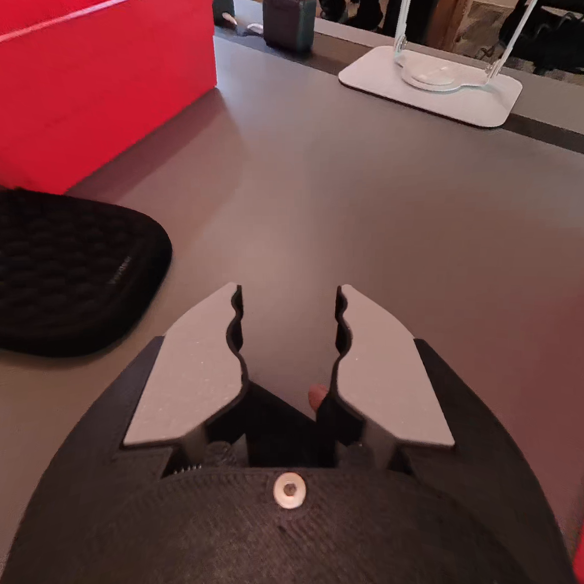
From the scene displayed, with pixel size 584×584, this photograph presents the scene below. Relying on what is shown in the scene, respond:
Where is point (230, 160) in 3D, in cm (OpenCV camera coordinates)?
(-6.5, -13.7, 29.1)

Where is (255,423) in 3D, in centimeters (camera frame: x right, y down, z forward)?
(-2.0, 7.0, 14.0)

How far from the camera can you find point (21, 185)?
22.2 centimetres

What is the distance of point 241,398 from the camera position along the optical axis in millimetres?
71

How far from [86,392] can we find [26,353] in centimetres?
5.3

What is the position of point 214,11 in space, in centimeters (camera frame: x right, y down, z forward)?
(-13.4, -48.4, 49.2)

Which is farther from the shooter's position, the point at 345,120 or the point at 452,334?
the point at 345,120

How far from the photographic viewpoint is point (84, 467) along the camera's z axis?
55 mm

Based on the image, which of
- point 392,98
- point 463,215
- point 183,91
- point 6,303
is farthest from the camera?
point 392,98

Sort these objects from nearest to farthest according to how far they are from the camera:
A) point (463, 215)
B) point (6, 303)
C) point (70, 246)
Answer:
point (6, 303), point (70, 246), point (463, 215)

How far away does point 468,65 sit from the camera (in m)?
0.44

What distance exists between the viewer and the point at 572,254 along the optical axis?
23.1 centimetres

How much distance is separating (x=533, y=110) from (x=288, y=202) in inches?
14.46

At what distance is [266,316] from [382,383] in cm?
12.5

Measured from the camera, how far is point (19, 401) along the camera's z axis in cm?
15.7

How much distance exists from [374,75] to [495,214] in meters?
0.29

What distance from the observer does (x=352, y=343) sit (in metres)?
0.09

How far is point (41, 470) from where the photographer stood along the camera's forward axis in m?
0.14

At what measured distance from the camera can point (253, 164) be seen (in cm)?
28.9

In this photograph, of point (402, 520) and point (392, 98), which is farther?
point (392, 98)

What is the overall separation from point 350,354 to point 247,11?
73.4 centimetres

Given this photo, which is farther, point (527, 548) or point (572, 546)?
point (572, 546)

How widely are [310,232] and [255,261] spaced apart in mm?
56
